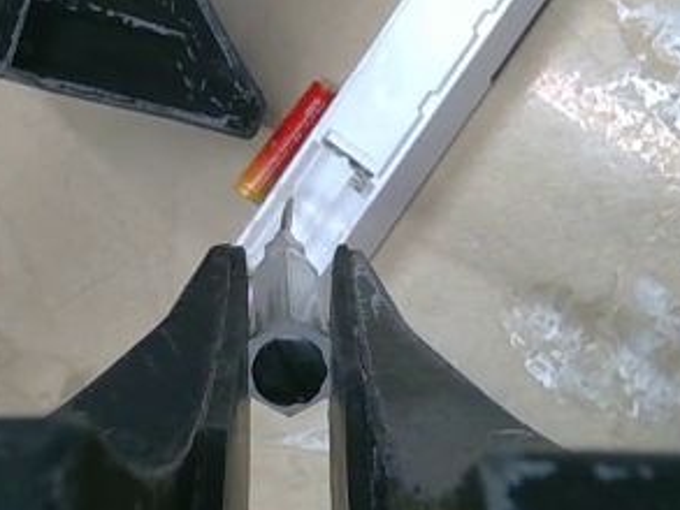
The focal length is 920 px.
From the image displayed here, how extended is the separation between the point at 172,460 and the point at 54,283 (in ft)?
0.903

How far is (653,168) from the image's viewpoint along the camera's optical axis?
23.8 centimetres

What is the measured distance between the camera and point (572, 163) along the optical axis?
0.248 metres

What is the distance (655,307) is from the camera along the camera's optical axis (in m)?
0.233

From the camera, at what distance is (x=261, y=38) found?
30.1 cm

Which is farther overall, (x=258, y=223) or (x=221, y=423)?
(x=258, y=223)

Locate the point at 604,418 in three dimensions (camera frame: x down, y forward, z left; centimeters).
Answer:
(4.0, 23.5, -6.6)

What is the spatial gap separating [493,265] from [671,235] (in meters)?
0.047

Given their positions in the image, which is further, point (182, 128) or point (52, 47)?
point (182, 128)

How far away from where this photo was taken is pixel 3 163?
34.9 cm

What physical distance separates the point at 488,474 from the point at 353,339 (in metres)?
0.065

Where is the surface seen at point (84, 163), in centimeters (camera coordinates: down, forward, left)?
(-3.4, 32.9, 9.3)

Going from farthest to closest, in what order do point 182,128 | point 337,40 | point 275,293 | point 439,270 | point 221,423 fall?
point 182,128, point 337,40, point 439,270, point 275,293, point 221,423

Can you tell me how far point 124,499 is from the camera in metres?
0.045

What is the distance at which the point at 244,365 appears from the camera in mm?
108

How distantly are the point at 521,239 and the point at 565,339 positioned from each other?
2.9 cm

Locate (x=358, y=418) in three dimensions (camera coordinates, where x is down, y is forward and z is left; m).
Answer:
(0.014, 0.084, -0.002)

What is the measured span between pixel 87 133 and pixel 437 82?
0.484 ft

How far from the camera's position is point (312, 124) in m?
0.279

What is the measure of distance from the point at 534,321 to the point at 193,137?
132 mm

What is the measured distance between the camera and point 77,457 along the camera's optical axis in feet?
0.134

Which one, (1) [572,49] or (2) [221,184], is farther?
(2) [221,184]

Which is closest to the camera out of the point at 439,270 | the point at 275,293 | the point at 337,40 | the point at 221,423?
the point at 221,423
